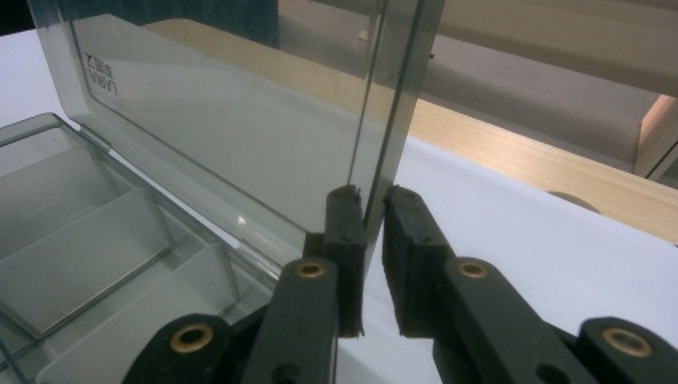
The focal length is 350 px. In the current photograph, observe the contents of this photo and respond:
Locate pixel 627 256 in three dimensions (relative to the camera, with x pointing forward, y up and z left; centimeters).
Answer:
(18.5, -3.4, -15.6)

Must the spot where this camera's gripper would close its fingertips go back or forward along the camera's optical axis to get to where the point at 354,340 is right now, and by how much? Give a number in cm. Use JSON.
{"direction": "forward", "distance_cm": 3.5}

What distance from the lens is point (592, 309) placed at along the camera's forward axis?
0.162m

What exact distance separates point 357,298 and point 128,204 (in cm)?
11.7

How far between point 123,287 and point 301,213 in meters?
0.097

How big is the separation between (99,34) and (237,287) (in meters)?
0.140

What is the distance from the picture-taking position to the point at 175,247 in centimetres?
17.5

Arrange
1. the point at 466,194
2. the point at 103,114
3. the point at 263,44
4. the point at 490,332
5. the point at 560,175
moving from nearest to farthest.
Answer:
the point at 490,332
the point at 263,44
the point at 103,114
the point at 466,194
the point at 560,175

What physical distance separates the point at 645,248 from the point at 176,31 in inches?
10.06

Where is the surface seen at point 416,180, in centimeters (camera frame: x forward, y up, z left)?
(22.5, 0.9, -5.1)

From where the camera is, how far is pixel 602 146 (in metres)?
1.519

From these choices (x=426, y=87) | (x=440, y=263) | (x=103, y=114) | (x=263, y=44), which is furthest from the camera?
(x=426, y=87)

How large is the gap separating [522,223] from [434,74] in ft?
6.508

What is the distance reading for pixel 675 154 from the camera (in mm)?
1191

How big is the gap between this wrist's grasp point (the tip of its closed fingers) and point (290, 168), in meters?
0.031

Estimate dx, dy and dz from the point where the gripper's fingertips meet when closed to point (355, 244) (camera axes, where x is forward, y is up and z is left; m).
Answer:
(-0.038, -0.003, 0.005)

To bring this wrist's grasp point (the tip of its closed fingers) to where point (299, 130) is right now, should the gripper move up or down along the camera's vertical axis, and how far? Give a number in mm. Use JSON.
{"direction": "up", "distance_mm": 28}

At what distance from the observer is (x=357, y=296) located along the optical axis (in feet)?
0.248

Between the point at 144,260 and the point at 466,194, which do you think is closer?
the point at 144,260

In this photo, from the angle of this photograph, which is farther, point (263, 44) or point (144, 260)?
point (144, 260)

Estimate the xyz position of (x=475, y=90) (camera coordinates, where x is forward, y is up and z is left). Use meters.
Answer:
(1.870, 0.557, -0.748)

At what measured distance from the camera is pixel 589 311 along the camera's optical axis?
16.1cm

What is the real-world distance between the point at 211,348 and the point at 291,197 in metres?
0.077

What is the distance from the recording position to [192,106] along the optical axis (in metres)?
0.144

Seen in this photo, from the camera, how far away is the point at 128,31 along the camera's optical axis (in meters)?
0.153

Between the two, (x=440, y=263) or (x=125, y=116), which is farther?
(x=125, y=116)

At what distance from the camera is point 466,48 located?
7.644 feet
